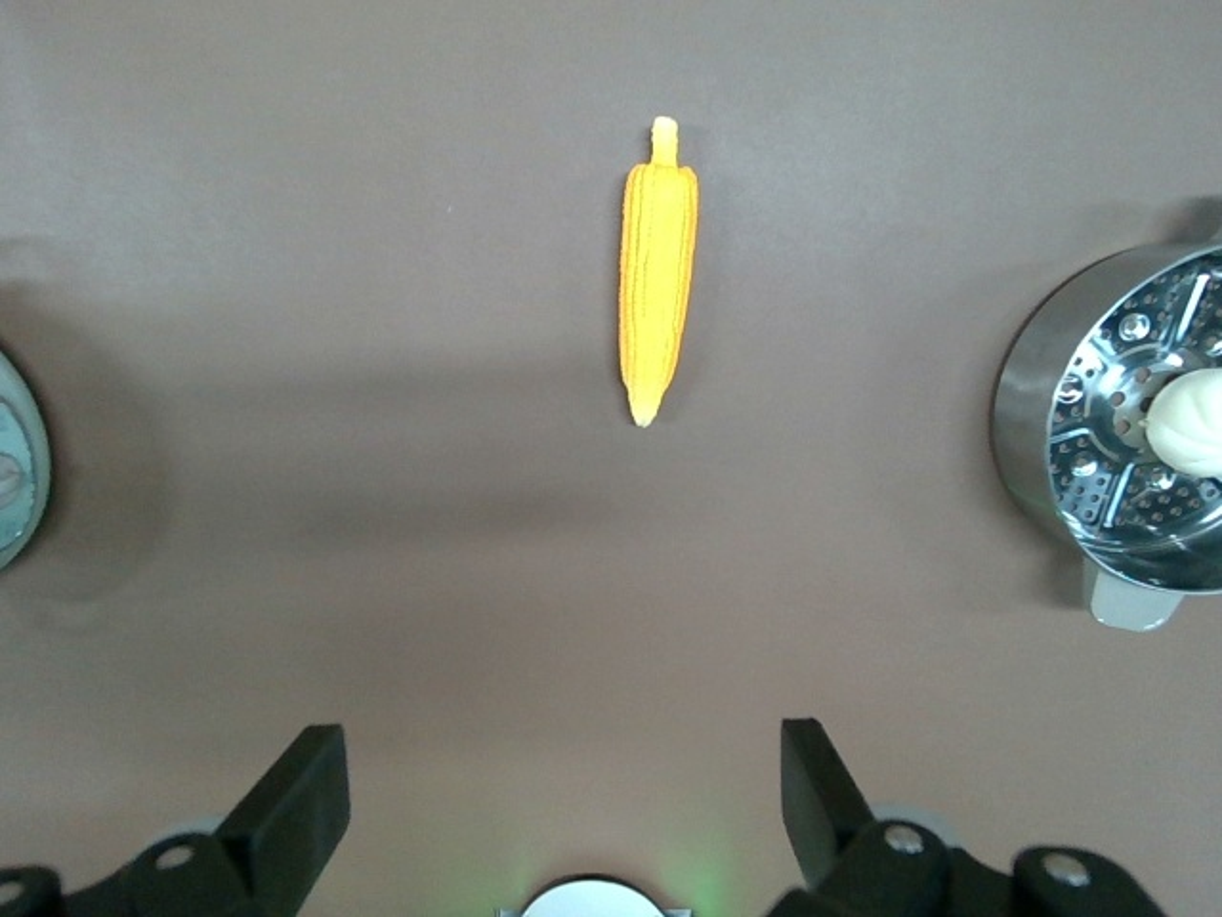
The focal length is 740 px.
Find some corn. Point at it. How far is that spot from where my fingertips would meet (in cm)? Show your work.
Where the fingertips would meet: at (566, 730), depth ≈ 16.4 cm
Corn: at (663, 191), depth ≈ 48.4 cm
Forward = object depth - fingertip depth = 48.4 - 16.4 = 32.0 cm
Right of the fingertips ≈ 4.2 cm
Down from the fingertips ≈ -23.7 cm
Straight-line distance = √(forward² + right² + down²) = √(32.0² + 4.2² + (-23.7)²) = 40.0 cm
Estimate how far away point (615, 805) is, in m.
0.66
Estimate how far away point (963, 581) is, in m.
0.59
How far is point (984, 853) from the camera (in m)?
0.67
